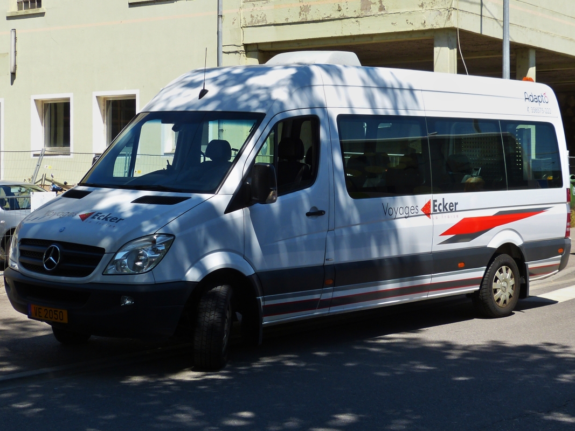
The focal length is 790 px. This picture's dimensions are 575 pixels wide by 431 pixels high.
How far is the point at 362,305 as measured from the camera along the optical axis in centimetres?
766

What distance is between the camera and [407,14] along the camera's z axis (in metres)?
17.2

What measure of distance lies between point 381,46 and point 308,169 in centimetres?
1291

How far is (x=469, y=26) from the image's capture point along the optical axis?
17192mm

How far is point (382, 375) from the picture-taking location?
6.46 metres

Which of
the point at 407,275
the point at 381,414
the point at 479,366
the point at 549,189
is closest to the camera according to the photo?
the point at 381,414

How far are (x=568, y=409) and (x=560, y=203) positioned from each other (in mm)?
4762

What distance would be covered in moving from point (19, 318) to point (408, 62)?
16.0 meters

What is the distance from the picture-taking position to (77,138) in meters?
21.4

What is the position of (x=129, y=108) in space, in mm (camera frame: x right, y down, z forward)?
(-4216, -2870, 21026)

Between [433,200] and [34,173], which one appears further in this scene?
[34,173]

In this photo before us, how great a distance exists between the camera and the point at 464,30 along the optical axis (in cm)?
1713

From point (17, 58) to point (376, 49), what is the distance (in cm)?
1012

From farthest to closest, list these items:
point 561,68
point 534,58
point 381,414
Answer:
1. point 561,68
2. point 534,58
3. point 381,414

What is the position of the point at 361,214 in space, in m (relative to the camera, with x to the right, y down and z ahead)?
(0.71, -0.01, 7.55)

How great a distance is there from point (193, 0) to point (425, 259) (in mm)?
13215

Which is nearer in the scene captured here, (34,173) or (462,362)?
(462,362)

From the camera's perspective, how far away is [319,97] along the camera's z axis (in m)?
7.35

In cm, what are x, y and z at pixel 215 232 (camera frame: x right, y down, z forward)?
(-58, 14, 640)

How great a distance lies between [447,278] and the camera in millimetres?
8499

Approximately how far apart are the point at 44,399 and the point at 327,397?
2.06 metres

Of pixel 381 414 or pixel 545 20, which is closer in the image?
pixel 381 414

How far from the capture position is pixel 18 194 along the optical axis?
13.7m
